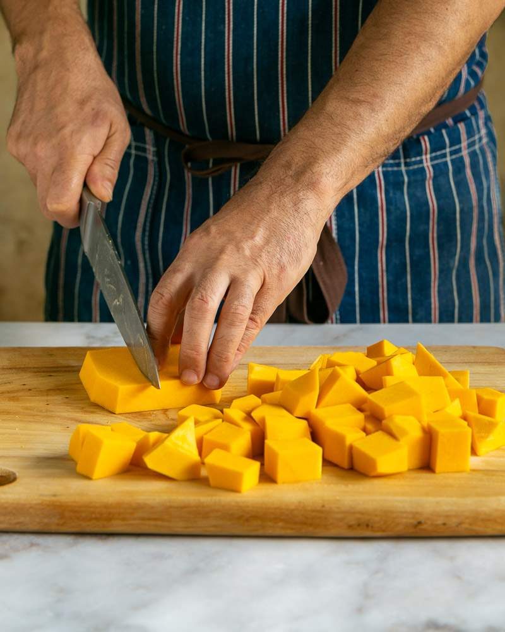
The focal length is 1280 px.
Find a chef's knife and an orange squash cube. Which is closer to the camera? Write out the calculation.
Chef's knife: pixel (116, 285), depth ~ 85.9 cm
Orange squash cube: pixel (293, 461), depth ~ 73.7 cm
Compare the depths: 73.7 < 85.9
Closer to the camera: orange squash cube
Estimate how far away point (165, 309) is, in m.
0.830
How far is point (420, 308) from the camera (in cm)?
109.4
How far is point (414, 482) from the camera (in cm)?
74.4
